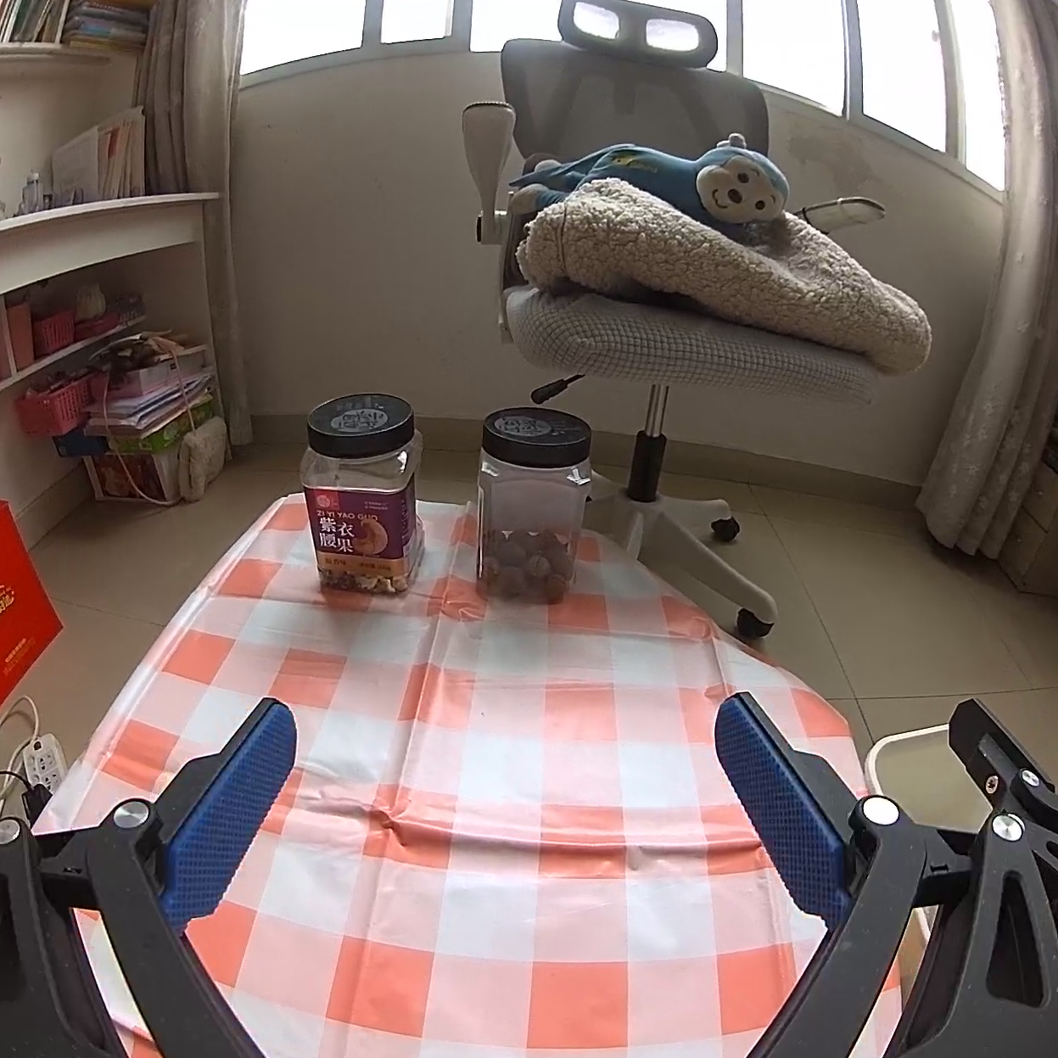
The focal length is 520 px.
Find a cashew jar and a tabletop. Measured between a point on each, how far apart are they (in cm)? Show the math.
Cashew jar: at (361, 496), depth ≈ 42.2 cm
Tabletop: at (484, 895), depth ≈ 26.8 cm
Gap in the image plane ≈ 27.5 cm
Depth gap = 42.2 - 26.8 = 15.4 cm
Distance = sqrt(gap in the image plane^2 + depth gap^2) = sqrt(27.5^2 + 15.4^2) = 31.5 cm
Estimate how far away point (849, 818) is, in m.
0.064
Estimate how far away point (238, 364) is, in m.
1.170
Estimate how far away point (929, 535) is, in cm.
118.0
